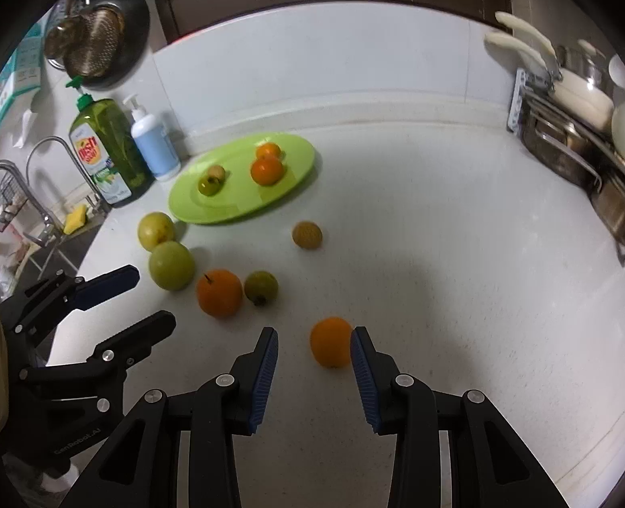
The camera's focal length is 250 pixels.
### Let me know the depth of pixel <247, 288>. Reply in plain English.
Looking through the camera, pixel <247, 288> is about 0.194 m away.

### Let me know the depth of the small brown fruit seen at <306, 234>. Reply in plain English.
Looking through the camera, the small brown fruit seen at <306, 234> is about 0.223 m away.

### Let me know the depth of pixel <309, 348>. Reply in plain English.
Looking through the camera, pixel <309, 348> is about 0.175 m away.

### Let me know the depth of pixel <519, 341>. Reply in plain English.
Looking through the camera, pixel <519, 341> is about 0.144 m away.

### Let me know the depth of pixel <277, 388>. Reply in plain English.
Looking through the camera, pixel <277, 388> is about 0.158 m away.

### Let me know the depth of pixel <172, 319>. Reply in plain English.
Looking through the camera, pixel <172, 319> is about 0.126 m away.

